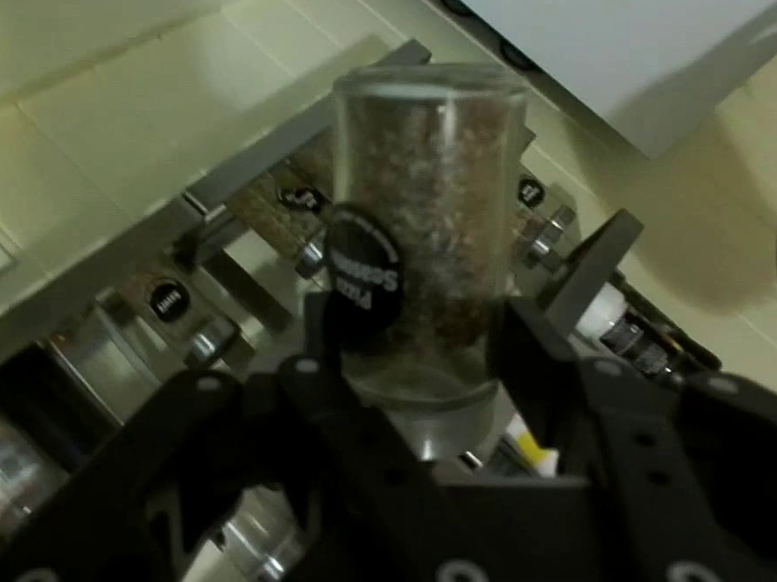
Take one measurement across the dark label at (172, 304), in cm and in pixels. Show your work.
Actual size ≈ 3.0 cm
Opposite edges: (157, 281), (181, 317)
Size in pixels = √((181 − 157)² + (317 − 281)²) = 43 px
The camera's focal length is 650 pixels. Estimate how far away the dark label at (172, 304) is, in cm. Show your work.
Distance = focal length × actual size ÷ size in pixels = 650 × 3.0 ÷ 43 = 45.3 cm
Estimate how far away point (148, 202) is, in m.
0.555
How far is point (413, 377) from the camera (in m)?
0.144
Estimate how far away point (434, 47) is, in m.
0.773
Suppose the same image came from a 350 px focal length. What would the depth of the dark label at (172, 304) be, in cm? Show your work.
Distance = focal length × actual size ÷ size in pixels = 350 × 3.0 ÷ 43 = 24.4 cm
